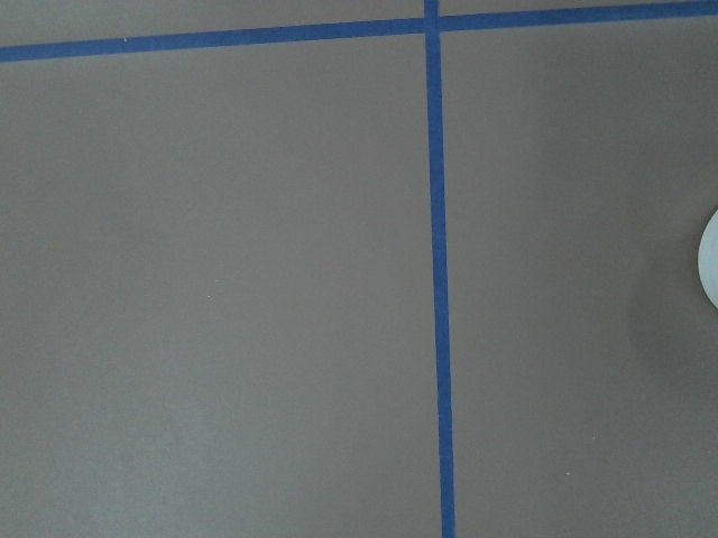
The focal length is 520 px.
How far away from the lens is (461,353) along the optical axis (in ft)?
1.228

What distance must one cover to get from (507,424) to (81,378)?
0.315 metres

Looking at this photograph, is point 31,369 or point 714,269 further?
point 31,369

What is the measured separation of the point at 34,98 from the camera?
1.184ft

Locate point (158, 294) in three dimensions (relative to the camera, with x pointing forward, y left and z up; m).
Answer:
(0.375, 0.144, -0.017)

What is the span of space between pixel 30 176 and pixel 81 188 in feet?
0.122

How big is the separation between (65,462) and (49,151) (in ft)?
0.757

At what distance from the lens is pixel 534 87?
1.150 feet

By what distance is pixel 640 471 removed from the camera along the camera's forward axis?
0.381m

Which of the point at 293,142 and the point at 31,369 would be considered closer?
the point at 293,142

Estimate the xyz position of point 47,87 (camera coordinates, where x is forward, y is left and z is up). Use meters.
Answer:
(0.360, 0.216, 0.127)

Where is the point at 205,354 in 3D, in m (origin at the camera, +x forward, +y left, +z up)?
(0.380, 0.112, -0.061)

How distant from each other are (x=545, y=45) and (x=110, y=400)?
39.8 centimetres

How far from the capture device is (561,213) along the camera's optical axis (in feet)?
1.181

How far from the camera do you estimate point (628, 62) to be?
34.7 cm

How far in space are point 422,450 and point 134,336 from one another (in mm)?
227

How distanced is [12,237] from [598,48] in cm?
42.8

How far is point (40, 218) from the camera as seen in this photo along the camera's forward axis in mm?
371

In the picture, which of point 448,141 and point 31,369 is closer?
point 448,141

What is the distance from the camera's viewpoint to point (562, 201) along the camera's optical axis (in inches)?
14.13

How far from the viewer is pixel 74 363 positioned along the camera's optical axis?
0.383 metres
